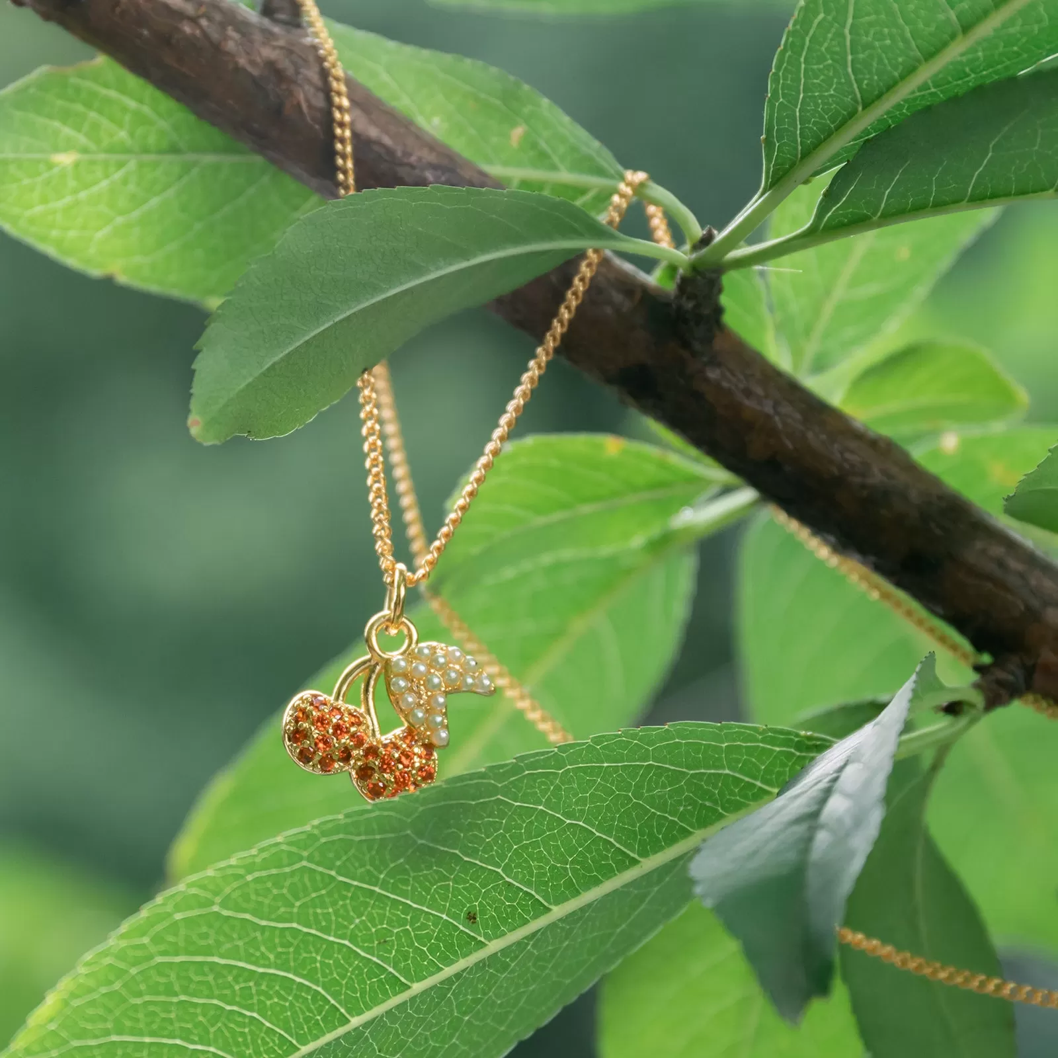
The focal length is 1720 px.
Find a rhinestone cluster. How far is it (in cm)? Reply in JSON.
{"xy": [356, 747], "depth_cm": 12.6}
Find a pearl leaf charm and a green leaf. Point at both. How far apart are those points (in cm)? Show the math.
Pearl leaf charm: pixel (432, 687), depth ≈ 12.9 cm
Green leaf: pixel (533, 629), depth ≈ 17.0 cm
Offset across the image ≈ 0.8 cm
Depth offset = 17.0 - 12.9 = 4.1 cm
Straight-line distance = √(offset across the image² + depth offset²) = √(0.8² + 4.1²) = 4.2 cm
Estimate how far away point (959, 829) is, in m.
0.17
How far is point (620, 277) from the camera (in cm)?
13.0
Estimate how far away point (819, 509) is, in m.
0.13
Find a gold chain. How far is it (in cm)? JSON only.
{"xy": [504, 419], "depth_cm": 13.6}
